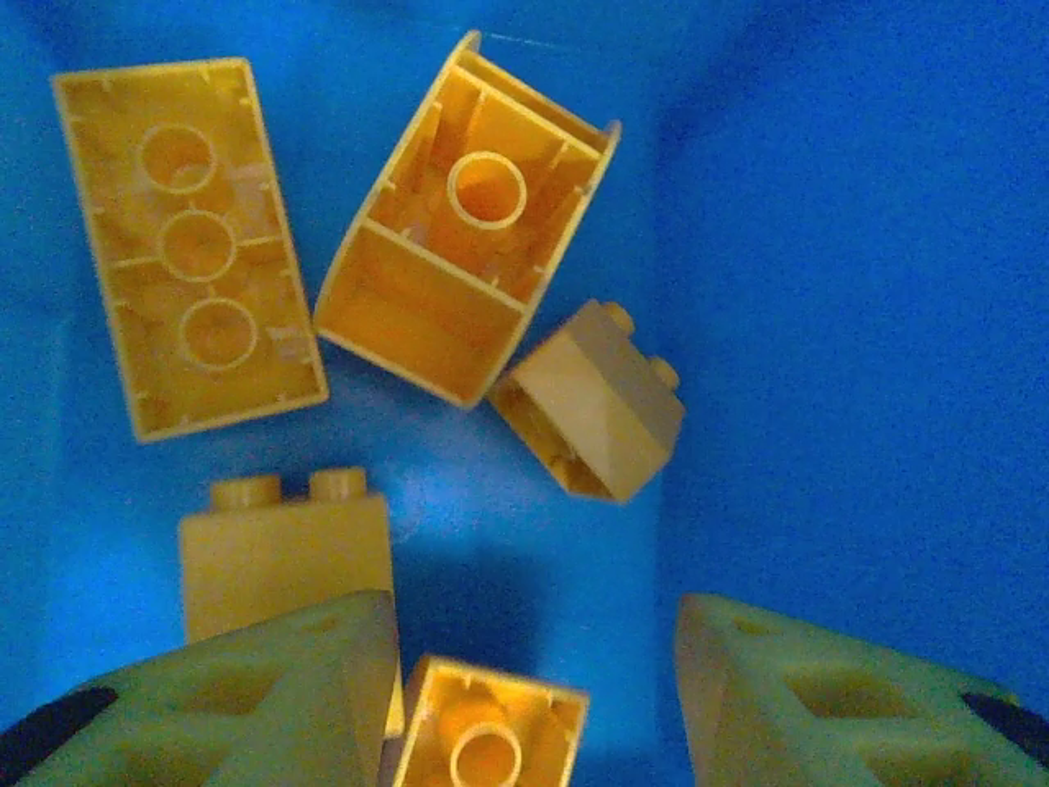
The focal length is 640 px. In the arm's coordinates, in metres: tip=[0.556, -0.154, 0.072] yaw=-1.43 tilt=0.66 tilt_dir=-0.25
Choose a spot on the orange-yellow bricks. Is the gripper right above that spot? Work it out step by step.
Orange-yellow bricks: pixel (467, 220)
Where the gripper would land: (473, 577)
Error right in the picture ≈ -0.009 m
Error up in the picture ≈ 0.065 m
Picture right, in the arm's axes = (cos(yaw), sin(yaw)) = (cos(-1.43), sin(-1.43)) = (0.140, -0.990)
Picture up, in the arm's axes = (-sin(yaw), cos(yaw)) = (0.990, 0.140)
Move = error right × picture right + error up × picture up = -0.009 × (0.140, -0.990) + 0.065 × (0.990, 0.140) = (0.063, 0.018) m
Goal = tip + move = (0.556, -0.154) + (0.063, 0.018) = (0.619, -0.136) m
Length of the move = √(0.063² + 0.018²) = 0.066 m
Lined up (within 0.02 m)? 0.066 ≥ 0.02, so no
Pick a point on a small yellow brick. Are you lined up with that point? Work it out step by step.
Small yellow brick: pixel (485, 733)
Where the gripper would land: (473, 577)
Error right in the picture ≈ -0.002 m
Error up in the picture ≈ -0.025 m
Picture right, in the arm's axes = (cos(yaw), sin(yaw)) = (cos(-1.43), sin(-1.43)) = (0.140, -0.990)
Picture up, in the arm's axes = (-sin(yaw), cos(yaw)) = (0.990, 0.140)
Move = error right × picture right + error up × picture up = -0.002 × (0.140, -0.990) + (-0.025) × (0.990, 0.140) = (-0.025, -0.002) m
Goal = tip + move = (0.556, -0.154) + (-0.025, -0.002) = (0.531, -0.156) m
Length of the move = √((-0.025)² + (-0.002)²) = 0.025 m
Lined up (within 0.02 m)? 0.025 ≥ 0.02, so no
